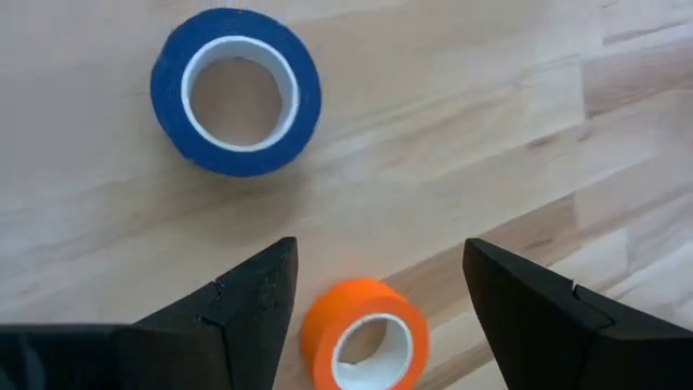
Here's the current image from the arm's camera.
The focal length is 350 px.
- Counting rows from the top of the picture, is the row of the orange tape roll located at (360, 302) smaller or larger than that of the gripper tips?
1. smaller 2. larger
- 2. larger
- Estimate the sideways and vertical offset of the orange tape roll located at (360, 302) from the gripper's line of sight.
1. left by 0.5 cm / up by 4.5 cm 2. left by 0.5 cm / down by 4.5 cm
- 2. left by 0.5 cm / down by 4.5 cm
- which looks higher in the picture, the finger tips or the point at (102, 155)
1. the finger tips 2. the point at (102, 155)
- 2. the point at (102, 155)
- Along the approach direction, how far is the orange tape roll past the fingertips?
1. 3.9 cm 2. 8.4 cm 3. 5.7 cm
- 1. 3.9 cm
